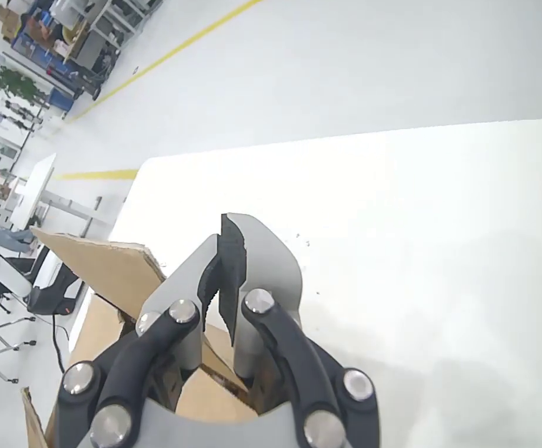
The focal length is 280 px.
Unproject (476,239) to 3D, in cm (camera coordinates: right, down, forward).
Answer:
(18.1, 1.4, 27.1)

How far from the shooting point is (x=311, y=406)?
0.06 m

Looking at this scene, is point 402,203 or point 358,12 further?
point 358,12

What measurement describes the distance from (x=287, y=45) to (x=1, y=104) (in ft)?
19.25

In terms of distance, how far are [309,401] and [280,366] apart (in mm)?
13

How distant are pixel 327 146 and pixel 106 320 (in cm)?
36.1

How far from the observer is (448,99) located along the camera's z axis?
1002 mm

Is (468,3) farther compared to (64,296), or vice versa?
(64,296)

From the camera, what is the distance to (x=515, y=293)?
24.1 cm

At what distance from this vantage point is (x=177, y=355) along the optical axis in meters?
0.08

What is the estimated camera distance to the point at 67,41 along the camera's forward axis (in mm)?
3931

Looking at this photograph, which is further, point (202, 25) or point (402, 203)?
point (202, 25)

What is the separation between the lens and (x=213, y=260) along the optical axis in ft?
0.35

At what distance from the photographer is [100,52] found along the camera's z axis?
417.6 centimetres

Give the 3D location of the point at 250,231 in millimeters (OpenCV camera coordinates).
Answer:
(-9, 3, 107)

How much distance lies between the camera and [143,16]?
3.94 m

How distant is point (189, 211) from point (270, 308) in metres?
0.51

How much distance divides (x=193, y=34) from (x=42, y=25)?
132.55 inches

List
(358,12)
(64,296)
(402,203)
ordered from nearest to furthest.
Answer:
(402,203), (358,12), (64,296)

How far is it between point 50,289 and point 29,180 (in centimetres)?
91.0

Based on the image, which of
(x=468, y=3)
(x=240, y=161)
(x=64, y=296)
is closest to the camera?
(x=240, y=161)

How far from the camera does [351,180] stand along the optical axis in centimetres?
37.0

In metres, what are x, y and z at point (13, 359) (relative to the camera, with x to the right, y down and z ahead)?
(-2.651, 1.400, 2.387)
